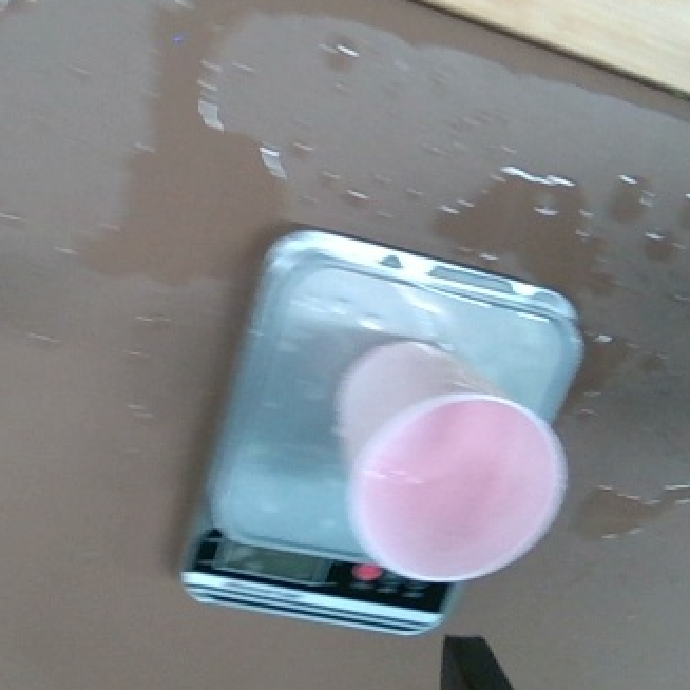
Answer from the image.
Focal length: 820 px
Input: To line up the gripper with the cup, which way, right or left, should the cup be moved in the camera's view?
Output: left
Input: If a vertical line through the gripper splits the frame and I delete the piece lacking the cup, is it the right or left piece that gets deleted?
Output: left
